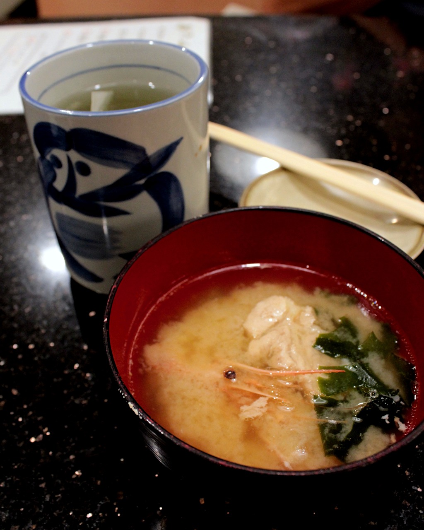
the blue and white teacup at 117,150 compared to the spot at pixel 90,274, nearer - The blue and white teacup at 117,150.
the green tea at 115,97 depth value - 29.5 cm.
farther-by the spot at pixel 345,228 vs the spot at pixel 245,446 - 3.8 cm.
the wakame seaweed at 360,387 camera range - 25.0 cm.
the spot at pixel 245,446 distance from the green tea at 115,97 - 15.0 cm.
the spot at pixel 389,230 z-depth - 32.2 cm.
